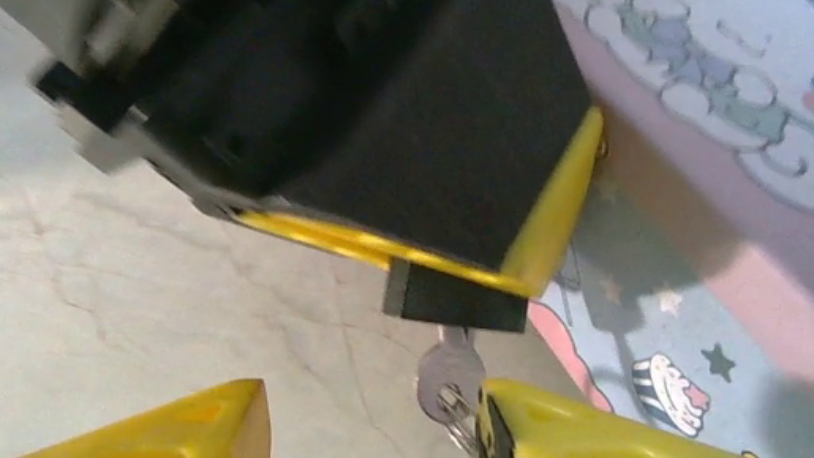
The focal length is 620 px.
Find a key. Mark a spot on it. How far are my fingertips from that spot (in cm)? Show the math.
Where the fingertips would meet: pixel (370, 413), depth ≈ 9.3 cm
Key: pixel (449, 367), depth ≈ 12.0 cm
Forward = object depth - fingertip depth = 12.0 - 9.3 = 2.7 cm
Right of the fingertips ≈ 1.6 cm
Down from the fingertips ≈ 0.1 cm
Straight-line distance = sqrt(forward^2 + right^2 + down^2) = sqrt(2.7^2 + 1.6^2 + 0.1^2) = 3.1 cm
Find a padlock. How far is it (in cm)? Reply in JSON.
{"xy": [454, 294], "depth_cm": 11.9}
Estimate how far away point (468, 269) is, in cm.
9.9
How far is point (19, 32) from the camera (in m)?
0.28
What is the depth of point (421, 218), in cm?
9.2
